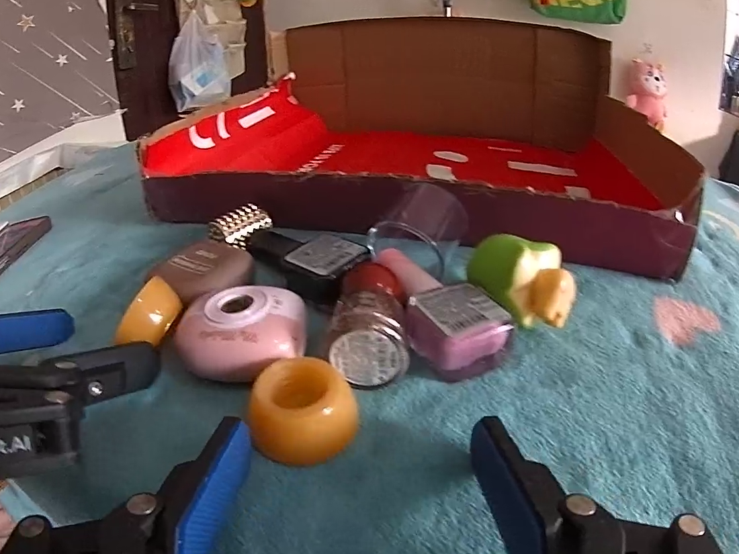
<question>Does the orange disc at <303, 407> have a width above 2 centimetres? Write 1 for yes and 0 for no.</question>
<answer>1</answer>
<question>Which side of the image should the pink round case at <232, 332> move toward to become horizontally centred?</question>
<answer>Right</answer>
<question>how far and which way, in camera directions (left/right, up/down, forward/back), is the pink round case at <232, 332> from the orange disc at <303, 407>?</question>
<answer>2.9 centimetres to the left, then 2.2 centimetres up, then 2.2 centimetres forward</answer>
